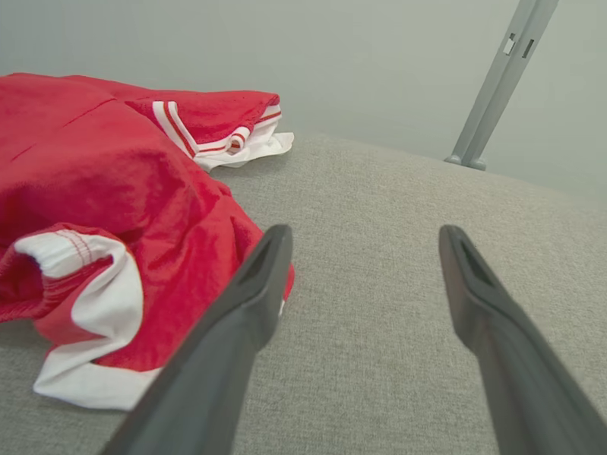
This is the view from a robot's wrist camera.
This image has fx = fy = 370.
deeper object, the surface at [445, 418] vs the surface at [292, 299]	surface at [292, 299]
more distant: the surface at [317, 222] or the surface at [52, 153]	surface at [317, 222]
farthest of the surface at [493, 93] and the surface at [154, 235]	surface at [493, 93]
the surface at [55, 122] depth (from camera) (m)	0.195
